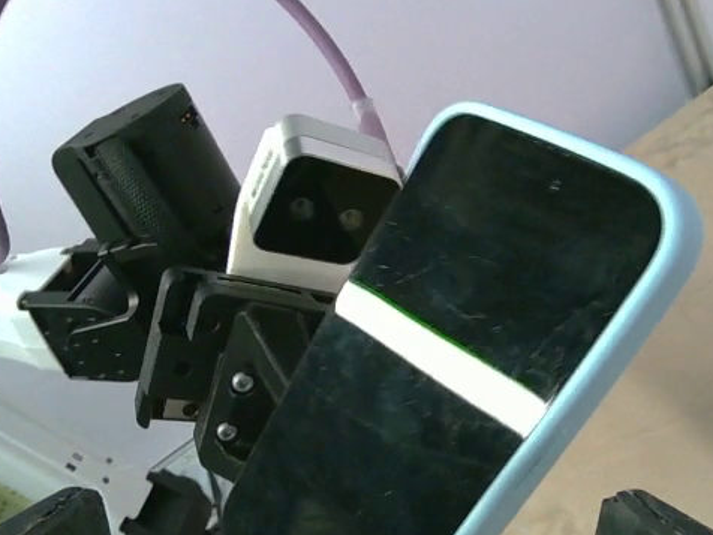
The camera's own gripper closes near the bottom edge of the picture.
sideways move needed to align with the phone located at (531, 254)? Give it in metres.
0.04 metres right or so.
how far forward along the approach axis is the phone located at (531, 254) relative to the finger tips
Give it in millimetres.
Approximately 41 millimetres.
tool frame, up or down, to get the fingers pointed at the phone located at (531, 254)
Move the gripper up.
